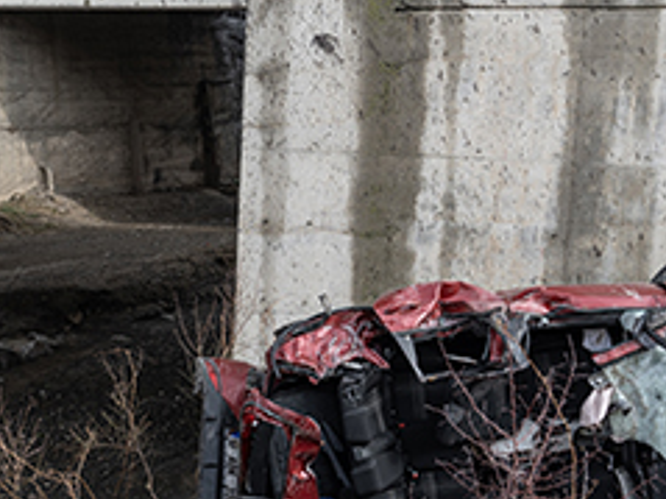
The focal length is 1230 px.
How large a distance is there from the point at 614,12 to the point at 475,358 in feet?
7.44

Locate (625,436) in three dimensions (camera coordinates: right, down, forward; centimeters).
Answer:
(121, 78, 527)

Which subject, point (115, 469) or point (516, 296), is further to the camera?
point (115, 469)

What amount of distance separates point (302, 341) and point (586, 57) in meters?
2.43

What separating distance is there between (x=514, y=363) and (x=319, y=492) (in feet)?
3.14

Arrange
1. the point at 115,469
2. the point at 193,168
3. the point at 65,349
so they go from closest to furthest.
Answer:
the point at 115,469, the point at 65,349, the point at 193,168

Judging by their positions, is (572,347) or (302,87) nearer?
(572,347)

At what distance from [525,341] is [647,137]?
6.15ft

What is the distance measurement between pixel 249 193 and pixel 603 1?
6.99ft

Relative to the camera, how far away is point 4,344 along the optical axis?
10042mm

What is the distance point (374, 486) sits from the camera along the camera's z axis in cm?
505

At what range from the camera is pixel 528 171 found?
6.63 metres

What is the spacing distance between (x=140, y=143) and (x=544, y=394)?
46.8 ft

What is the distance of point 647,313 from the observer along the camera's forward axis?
5364mm

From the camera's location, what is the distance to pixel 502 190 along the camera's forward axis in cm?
665

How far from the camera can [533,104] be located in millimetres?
6589

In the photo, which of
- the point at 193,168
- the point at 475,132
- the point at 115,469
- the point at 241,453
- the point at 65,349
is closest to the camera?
the point at 241,453

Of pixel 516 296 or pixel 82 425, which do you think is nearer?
pixel 516 296

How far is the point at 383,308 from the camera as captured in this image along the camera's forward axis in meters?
5.30

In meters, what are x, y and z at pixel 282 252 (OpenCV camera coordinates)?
(-0.28, 0.01, 6.78)

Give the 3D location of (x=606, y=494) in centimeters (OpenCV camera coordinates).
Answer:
(114, 103, 530)

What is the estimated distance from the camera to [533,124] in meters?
6.60

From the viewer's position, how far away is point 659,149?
660cm
